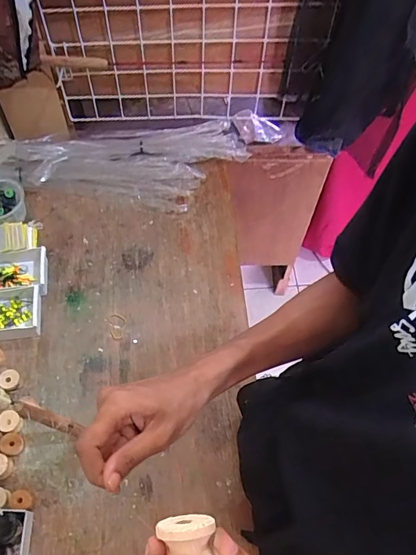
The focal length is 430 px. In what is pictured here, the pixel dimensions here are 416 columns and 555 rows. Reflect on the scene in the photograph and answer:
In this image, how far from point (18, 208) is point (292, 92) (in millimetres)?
609

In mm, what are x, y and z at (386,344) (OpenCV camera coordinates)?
(127, 51, 316)

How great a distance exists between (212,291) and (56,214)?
13.86 inches

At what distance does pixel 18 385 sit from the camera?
665mm

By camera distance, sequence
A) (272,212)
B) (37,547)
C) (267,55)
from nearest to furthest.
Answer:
(37,547)
(267,55)
(272,212)

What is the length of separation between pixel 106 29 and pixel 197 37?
0.569 feet

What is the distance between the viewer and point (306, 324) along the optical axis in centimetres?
43.7

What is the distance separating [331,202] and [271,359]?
1114 mm

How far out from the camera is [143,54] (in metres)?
0.964

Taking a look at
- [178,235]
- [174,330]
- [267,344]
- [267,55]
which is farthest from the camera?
[267,55]

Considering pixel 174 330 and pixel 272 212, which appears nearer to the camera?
pixel 174 330

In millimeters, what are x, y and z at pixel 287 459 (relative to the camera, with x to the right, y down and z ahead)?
(84, 194, 434)

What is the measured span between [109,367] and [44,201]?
388 mm

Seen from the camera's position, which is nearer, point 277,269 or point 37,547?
point 37,547

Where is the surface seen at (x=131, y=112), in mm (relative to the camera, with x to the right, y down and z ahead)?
(-177, -352, 1048)

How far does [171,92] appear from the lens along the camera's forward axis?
1.030 metres

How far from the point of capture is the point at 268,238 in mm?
1369

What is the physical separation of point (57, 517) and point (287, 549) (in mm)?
335

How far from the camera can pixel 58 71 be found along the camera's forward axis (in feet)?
3.060

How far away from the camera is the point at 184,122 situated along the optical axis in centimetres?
106.0

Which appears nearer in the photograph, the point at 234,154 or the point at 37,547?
the point at 37,547

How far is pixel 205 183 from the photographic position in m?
0.942

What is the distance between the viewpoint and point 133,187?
908 mm
